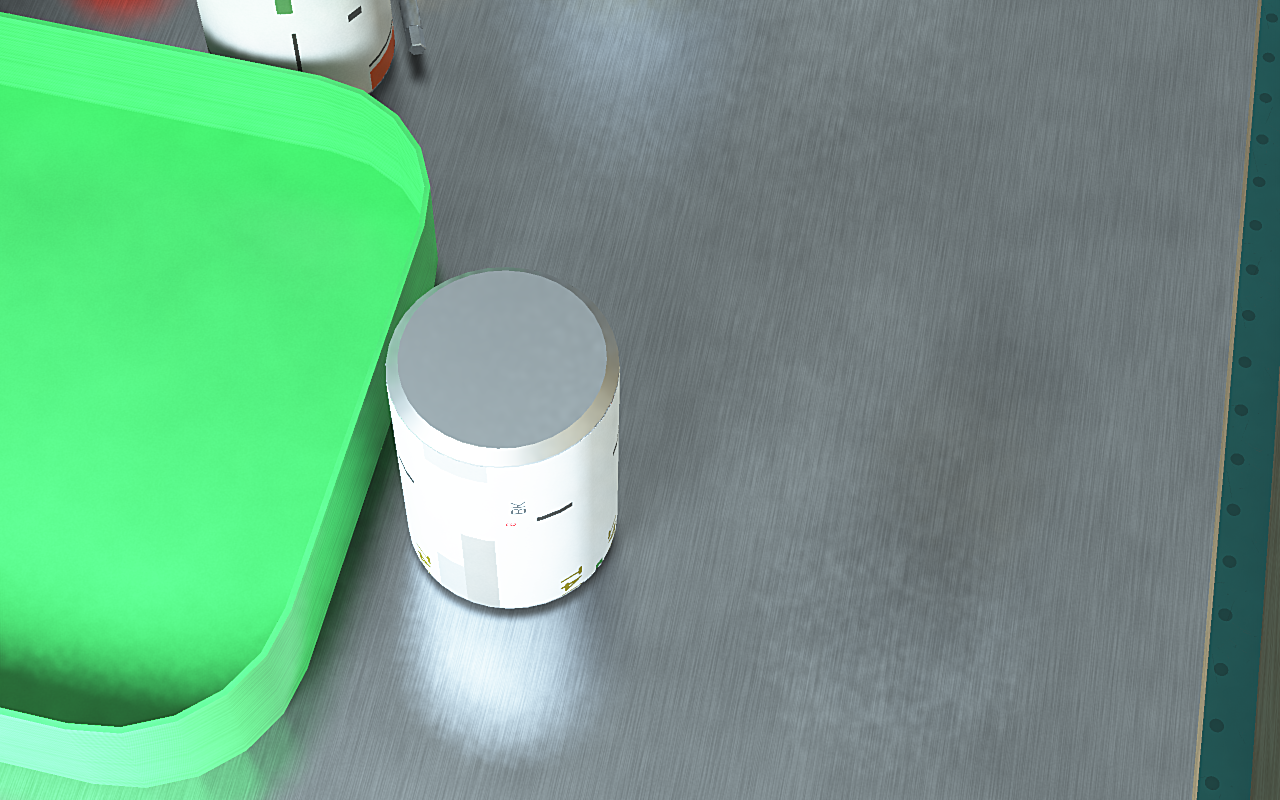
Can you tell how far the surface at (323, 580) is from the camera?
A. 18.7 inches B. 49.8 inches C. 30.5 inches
C
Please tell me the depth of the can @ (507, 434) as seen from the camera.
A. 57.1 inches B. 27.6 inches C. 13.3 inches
B
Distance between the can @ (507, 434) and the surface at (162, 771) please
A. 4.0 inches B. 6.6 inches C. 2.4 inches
B
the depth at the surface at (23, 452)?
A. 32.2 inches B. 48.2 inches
A
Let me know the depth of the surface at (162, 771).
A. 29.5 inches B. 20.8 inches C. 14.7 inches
A
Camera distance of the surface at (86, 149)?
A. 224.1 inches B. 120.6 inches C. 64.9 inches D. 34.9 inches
D
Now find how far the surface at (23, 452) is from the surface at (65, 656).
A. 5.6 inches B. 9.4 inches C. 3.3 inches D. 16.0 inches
C
